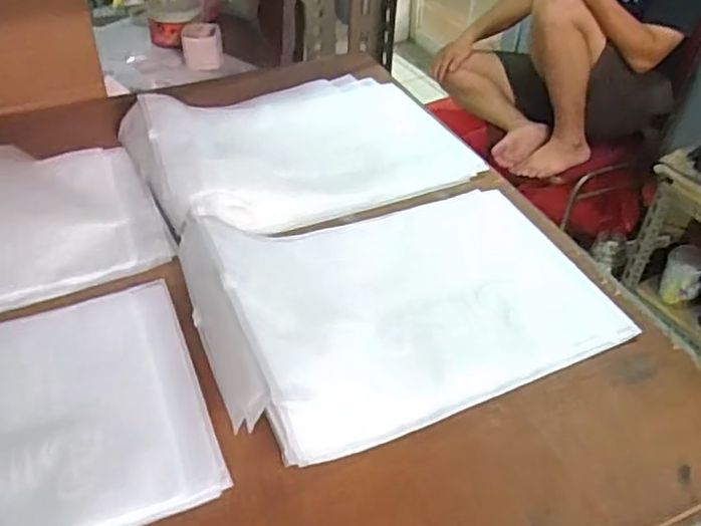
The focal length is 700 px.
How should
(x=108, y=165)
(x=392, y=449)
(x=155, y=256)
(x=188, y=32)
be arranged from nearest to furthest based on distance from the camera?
(x=392, y=449) < (x=155, y=256) < (x=108, y=165) < (x=188, y=32)

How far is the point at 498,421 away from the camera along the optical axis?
16.67 inches

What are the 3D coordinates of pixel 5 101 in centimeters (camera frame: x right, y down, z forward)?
(-33.2, -15.5, 67.5)

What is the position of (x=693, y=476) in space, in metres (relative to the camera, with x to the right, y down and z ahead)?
(0.193, 0.120, 0.394)

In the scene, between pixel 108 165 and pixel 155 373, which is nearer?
pixel 155 373

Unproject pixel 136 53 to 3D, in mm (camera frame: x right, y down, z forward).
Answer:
(-313, -305, 1024)

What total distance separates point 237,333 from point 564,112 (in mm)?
1826

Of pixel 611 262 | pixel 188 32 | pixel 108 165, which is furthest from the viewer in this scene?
pixel 611 262

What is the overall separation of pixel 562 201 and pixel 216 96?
1750 mm

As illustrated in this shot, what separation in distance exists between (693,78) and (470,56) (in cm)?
72.9

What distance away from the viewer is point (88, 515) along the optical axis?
36.9 cm

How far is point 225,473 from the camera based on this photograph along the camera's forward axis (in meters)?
0.39

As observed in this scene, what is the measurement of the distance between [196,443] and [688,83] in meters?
2.34

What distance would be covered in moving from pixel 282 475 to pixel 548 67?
72.19 inches

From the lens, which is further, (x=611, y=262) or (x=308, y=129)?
(x=611, y=262)

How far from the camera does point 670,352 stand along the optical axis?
46.4 centimetres

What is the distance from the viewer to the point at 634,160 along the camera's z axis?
7.809 feet

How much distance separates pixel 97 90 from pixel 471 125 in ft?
6.05

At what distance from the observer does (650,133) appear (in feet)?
7.69

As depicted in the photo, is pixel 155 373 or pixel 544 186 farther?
pixel 544 186

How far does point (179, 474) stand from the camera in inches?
15.24

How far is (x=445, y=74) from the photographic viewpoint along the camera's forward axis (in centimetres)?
237.5

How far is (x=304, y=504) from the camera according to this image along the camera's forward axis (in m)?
0.38
